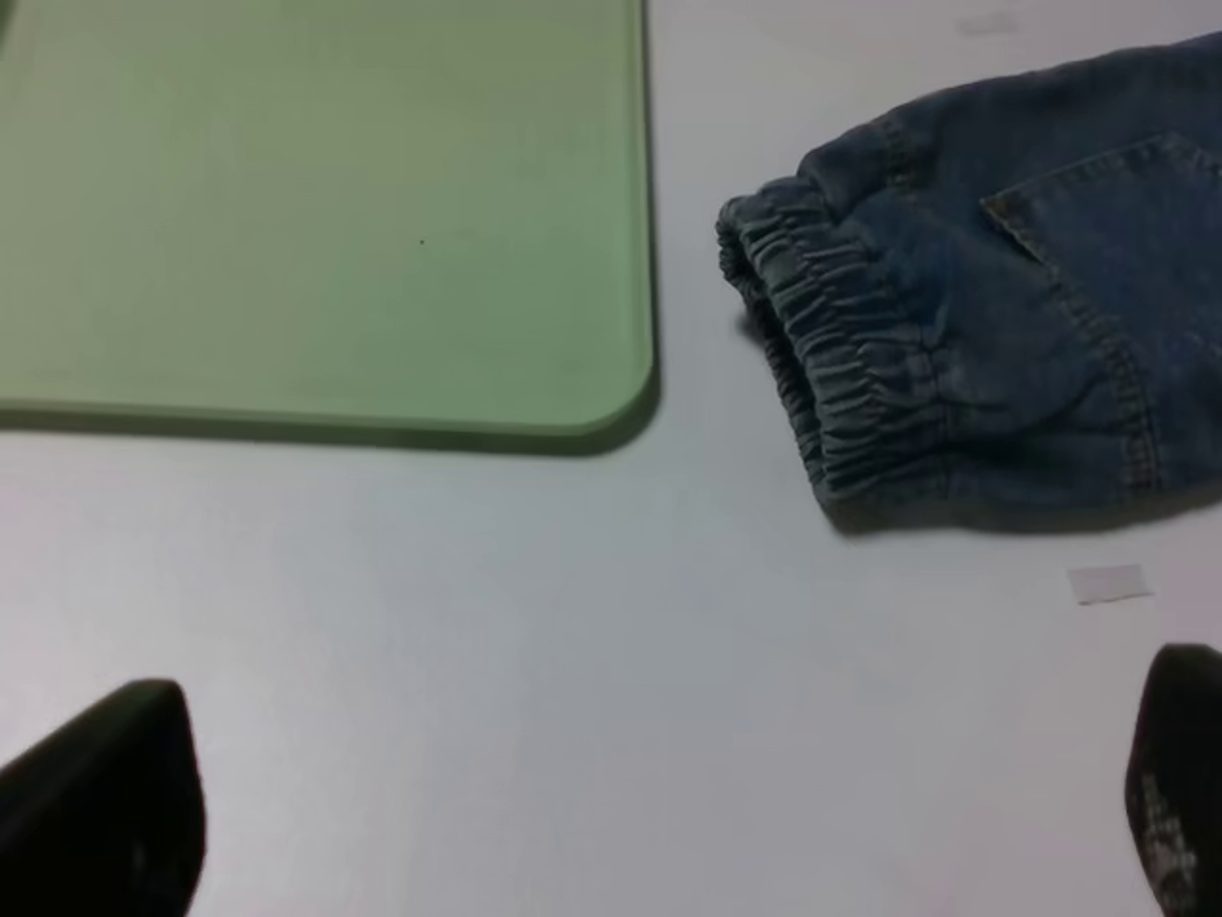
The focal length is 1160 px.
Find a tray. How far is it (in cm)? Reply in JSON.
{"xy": [327, 191], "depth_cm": 44.3}
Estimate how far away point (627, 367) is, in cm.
41.9
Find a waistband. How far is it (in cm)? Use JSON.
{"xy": [841, 365], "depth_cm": 37.3}
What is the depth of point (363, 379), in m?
0.407
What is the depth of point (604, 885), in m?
0.322
